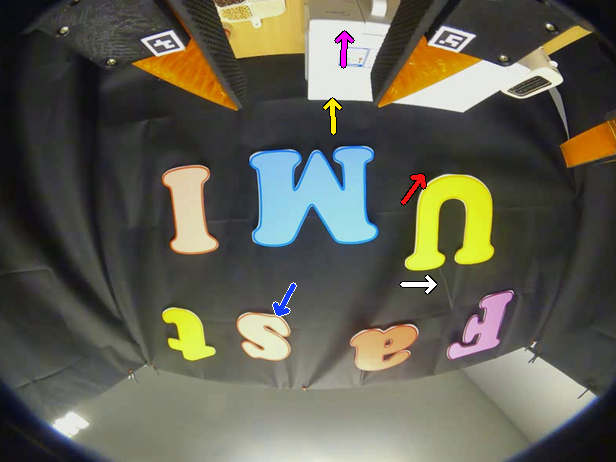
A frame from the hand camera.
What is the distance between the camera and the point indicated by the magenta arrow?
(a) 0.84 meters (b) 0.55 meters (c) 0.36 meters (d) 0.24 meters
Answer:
(d) 0.24 meters
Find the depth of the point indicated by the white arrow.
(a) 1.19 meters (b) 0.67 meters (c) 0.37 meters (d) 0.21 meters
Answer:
(b) 0.67 meters
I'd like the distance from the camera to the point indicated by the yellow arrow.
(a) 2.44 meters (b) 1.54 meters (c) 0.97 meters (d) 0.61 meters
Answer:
(d) 0.61 meters
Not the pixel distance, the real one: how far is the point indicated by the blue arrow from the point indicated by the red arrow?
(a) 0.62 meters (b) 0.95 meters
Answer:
(a) 0.62 meters
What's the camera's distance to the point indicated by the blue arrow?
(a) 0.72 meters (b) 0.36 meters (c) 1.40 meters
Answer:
(a) 0.72 meters
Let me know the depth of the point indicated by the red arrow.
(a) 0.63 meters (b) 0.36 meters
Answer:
(a) 0.63 meters
